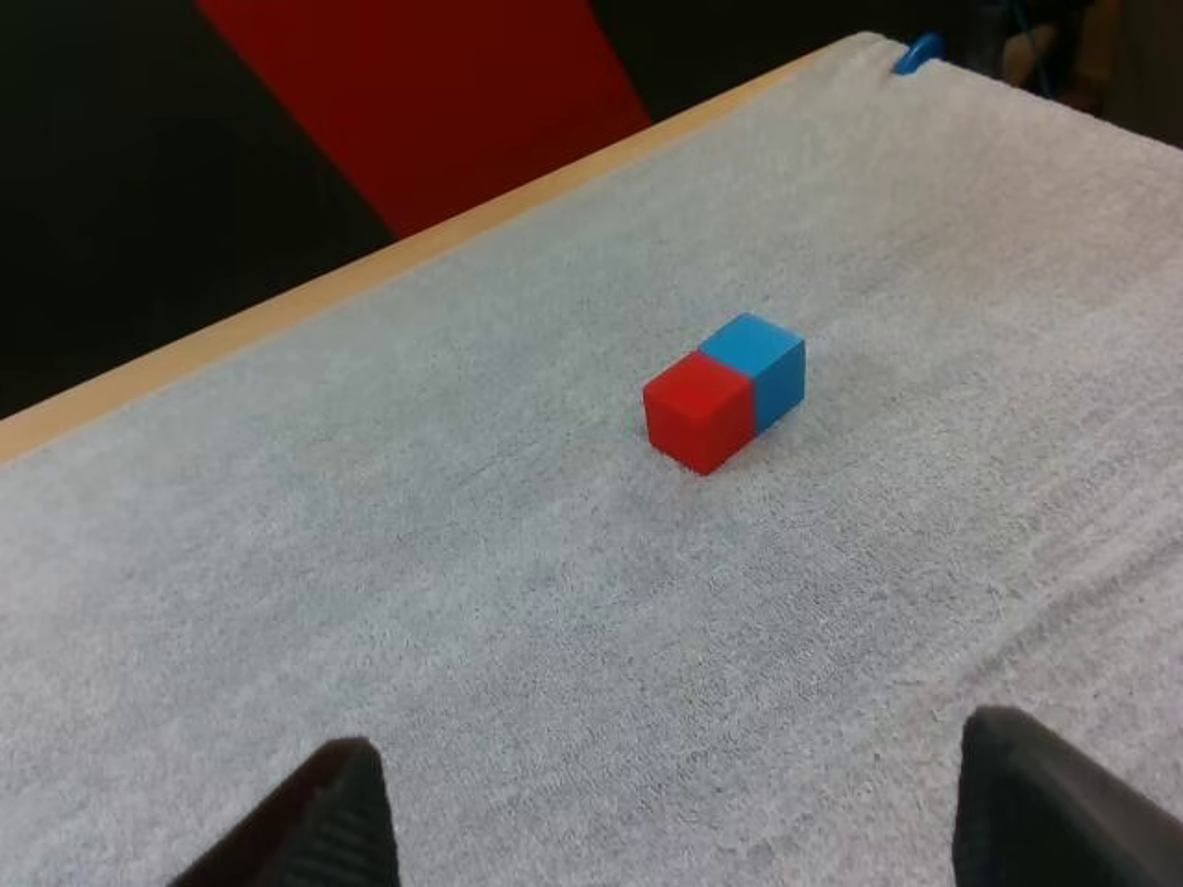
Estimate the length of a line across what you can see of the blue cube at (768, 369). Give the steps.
True size ≈ 5.5 cm
Opposite edges: (733, 319), (793, 405)
Size in pixels = sqrt((793 - 733)^2 + (405 - 319)^2) = 105 px
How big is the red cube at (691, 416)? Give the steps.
True size ≈ 5.7 cm
Opposite edges: (657, 446), (742, 375)
Size in pixels = sqrt((742 - 657)^2 + (446 - 375)^2) = 111 px
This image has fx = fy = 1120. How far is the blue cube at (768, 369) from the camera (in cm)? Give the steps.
Depth = focal length * true size / size in pixels = 1120 * 5.5 / 105 = 58.7 cm
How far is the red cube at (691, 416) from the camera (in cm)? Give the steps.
Depth = focal length * true size / size in pixels = 1120 * 5.7 / 111 = 57.5 cm
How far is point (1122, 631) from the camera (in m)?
0.468
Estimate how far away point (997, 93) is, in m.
0.816
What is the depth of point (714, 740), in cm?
45.4
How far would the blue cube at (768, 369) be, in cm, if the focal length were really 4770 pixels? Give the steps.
Depth = focal length * true size / size in pixels = 4770 * 5.5 / 105 = 249.9 cm
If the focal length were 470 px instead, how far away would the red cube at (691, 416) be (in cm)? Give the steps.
Depth = focal length * true size / size in pixels = 470 * 5.7 / 111 = 24.1 cm
